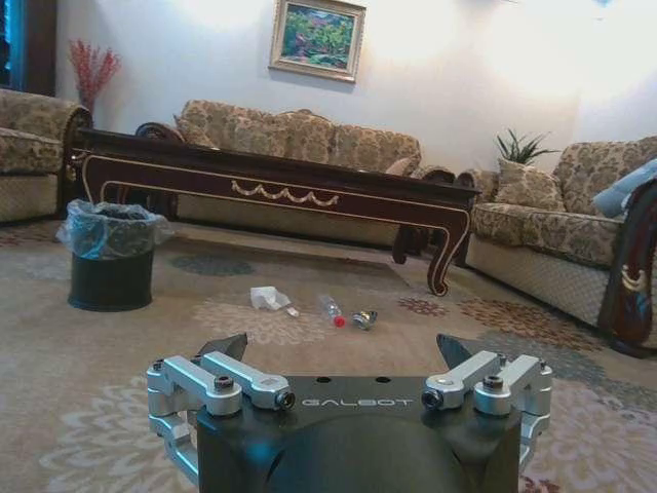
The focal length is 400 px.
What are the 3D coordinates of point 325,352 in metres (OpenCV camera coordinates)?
(0.007, 0.273, 1.061)

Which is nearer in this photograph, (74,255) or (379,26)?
(74,255)

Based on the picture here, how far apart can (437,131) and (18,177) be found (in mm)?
3259

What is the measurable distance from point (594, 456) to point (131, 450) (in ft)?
2.742

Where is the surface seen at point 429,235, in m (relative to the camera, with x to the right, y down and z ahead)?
(0.787, -0.099, 2.985)

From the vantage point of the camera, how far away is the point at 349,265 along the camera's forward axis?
2256 mm

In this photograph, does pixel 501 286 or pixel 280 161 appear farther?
pixel 501 286

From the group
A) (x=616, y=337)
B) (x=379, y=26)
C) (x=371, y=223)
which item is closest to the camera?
(x=616, y=337)

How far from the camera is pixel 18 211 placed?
1.909 metres

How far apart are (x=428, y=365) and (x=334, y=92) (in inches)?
122.81

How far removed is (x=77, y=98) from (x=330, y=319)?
11.220 feet

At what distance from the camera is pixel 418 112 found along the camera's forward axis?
3.754m

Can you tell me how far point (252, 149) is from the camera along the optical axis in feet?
10.443

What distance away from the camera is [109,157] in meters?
1.642

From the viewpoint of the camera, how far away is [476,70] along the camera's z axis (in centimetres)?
372.7

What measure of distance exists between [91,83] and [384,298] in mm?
3177

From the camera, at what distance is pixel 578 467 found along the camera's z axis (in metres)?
0.728

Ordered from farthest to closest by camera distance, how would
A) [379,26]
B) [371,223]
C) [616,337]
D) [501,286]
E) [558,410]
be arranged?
[379,26], [371,223], [501,286], [616,337], [558,410]

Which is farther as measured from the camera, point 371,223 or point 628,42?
point 628,42

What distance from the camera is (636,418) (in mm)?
946

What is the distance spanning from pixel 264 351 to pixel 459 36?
3.722 metres

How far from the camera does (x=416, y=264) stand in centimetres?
261.9

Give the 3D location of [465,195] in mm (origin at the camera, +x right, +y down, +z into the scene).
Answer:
(621, -234, 1754)
